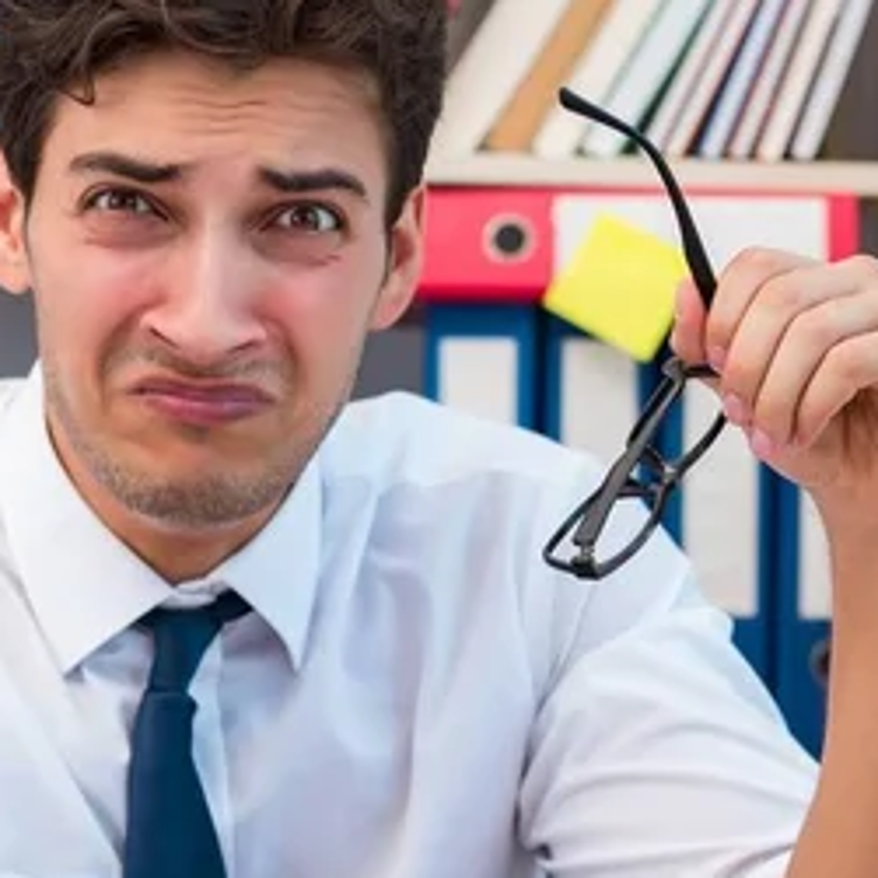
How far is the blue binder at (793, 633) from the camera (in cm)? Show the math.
Endpoints: (790, 484), (802, 745)
True size: about 21.6 cm
Size in the image = sqrt((802 - 790)^2 + (745 - 484)^2) = 261 px
Focal length: about 2760 px
Distance = focal length * true size / size in the image = 2760 * 21.6 / 261 = 228.4 cm
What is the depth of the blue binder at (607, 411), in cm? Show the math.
Endpoints: (604, 345), (604, 555)
True size: about 17.4 cm
Size in the image = 555 - 345 = 210 px
Distance = focal length * true size / size in the image = 2760 * 17.4 / 210 = 228.7 cm
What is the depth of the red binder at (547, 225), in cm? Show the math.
Endpoints: (421, 244), (859, 244)
True size: about 36.0 cm
Size in the image = 859 - 421 = 438 px
Distance = focal length * true size / size in the image = 2760 * 36.0 / 438 = 226.8 cm
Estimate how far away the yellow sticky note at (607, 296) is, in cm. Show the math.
Endpoints: (558, 266), (671, 328)
True size: about 10.5 cm
Size in the image = sqrt((671 - 558)^2 + (328 - 266)^2) = 129 px
Distance = focal length * true size / size in the image = 2760 * 10.5 / 129 = 224.7 cm
